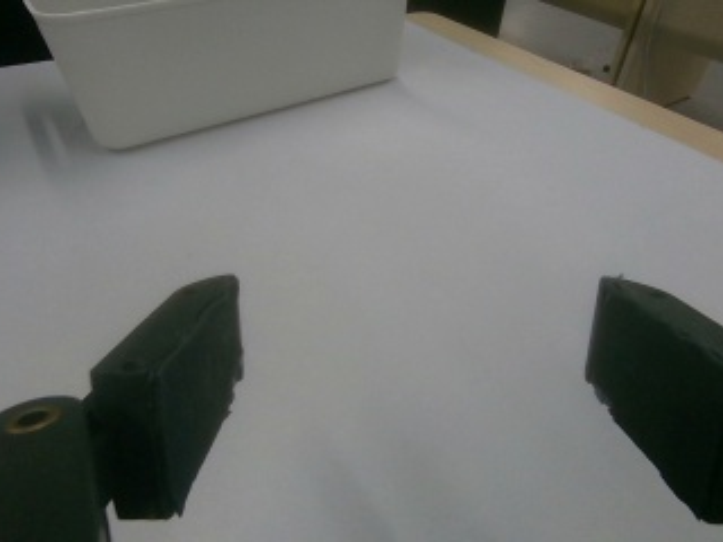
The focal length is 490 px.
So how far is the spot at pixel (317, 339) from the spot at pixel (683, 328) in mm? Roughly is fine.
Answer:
~174 millimetres
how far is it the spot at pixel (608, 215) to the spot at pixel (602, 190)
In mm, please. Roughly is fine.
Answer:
Roughly 27 millimetres in a straight line.
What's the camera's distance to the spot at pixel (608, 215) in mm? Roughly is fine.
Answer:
Looks like 304 millimetres.
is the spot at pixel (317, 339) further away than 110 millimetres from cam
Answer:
Yes.
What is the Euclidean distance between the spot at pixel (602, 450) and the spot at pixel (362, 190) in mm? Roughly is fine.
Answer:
It comes to 202 millimetres.
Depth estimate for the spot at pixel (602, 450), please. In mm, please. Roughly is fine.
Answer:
192 millimetres from the camera.
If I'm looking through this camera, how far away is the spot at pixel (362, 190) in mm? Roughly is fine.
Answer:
321 millimetres.
